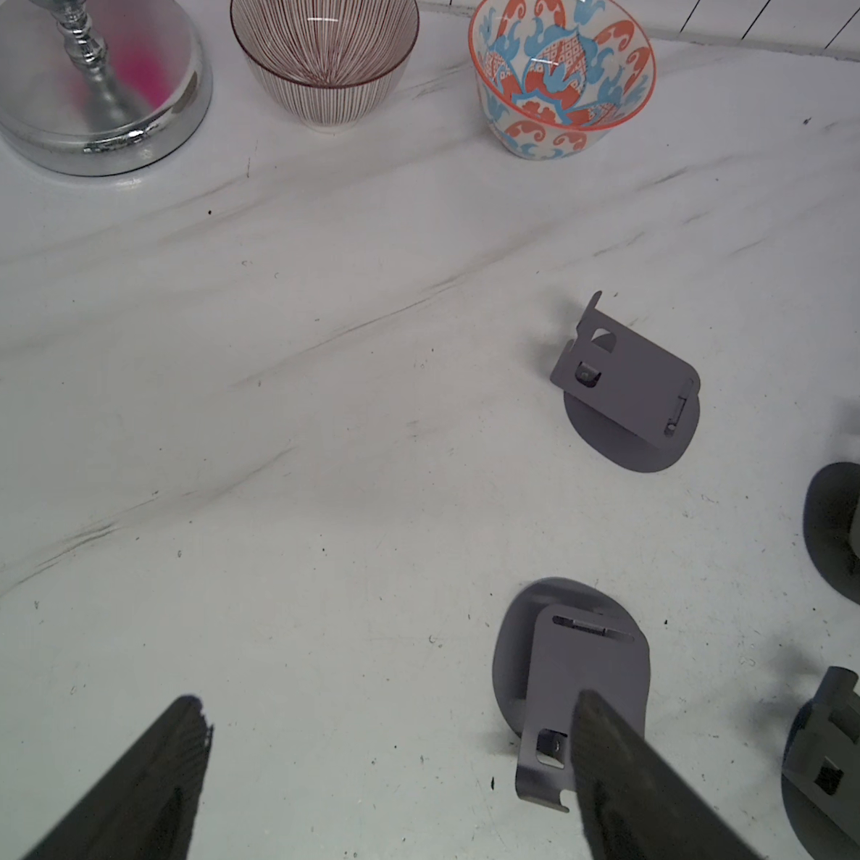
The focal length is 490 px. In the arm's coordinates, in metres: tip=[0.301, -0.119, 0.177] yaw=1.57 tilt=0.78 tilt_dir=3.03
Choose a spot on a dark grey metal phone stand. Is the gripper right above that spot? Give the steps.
Dark grey metal phone stand: at (629, 387)
Going straight down, the gripper lands at: (333, 646)
Error right in the picture ≈ 0.168 m
Error up in the picture ≈ 0.129 m
Picture right, in the arm's axes = (cos(yaw), sin(yaw)) = (cos(1.57), sin(1.57)) = (0.001, 1.000)
Picture up, in the arm's axes = (-sin(yaw), cos(yaw)) = (-1.000, 0.001)
Move = error right · picture right + error up · picture up = 0.168 · (0.001, 1.000) + 0.129 · (-1.000, 0.001) = (-0.129, 0.168) m
New position = tip + move = (0.301, -0.119) + (-0.129, 0.168) = (0.172, 0.049) m
Length of the move = √((-0.129)² + 0.168²) = 0.212 m
Lined up (within 0.02 m)? 0.212 ≥ 0.02, so no
